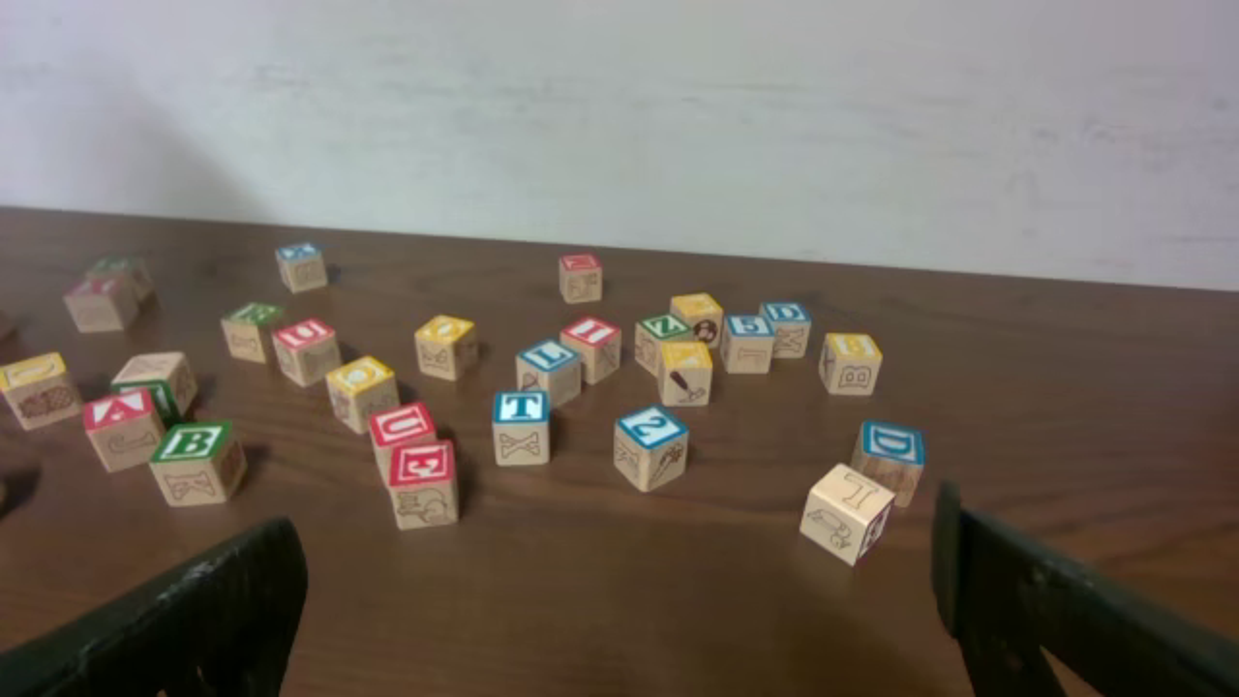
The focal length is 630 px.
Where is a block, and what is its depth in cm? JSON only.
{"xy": [848, 500], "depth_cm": 29.9}
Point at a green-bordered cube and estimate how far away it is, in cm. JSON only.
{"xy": [200, 455], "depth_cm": 30.9}
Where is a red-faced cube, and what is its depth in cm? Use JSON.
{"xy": [591, 337], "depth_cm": 41.5}
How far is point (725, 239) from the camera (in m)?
0.607
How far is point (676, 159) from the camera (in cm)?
57.5
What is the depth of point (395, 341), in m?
0.464
